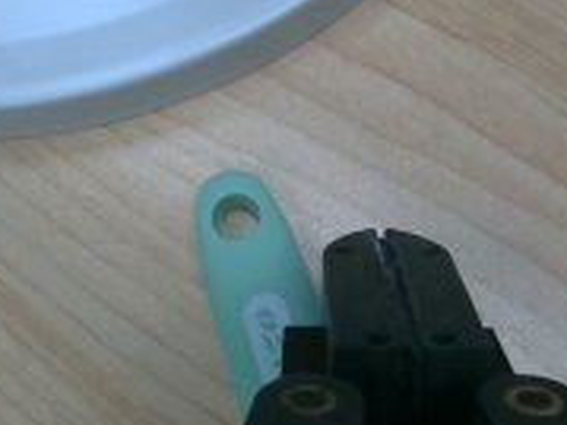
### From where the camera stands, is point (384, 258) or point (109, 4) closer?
point (384, 258)

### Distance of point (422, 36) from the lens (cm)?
approx. 12.8 centimetres

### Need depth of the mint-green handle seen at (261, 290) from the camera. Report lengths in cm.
approx. 11.2 centimetres

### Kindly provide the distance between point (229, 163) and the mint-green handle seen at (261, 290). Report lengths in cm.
approx. 2.6 centimetres

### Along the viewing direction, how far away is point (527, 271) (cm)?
approx. 11.6 centimetres

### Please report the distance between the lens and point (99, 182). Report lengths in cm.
approx. 12.6 centimetres

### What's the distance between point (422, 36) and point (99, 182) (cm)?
approx. 6.5 centimetres

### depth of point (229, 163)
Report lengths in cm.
approx. 12.5 centimetres

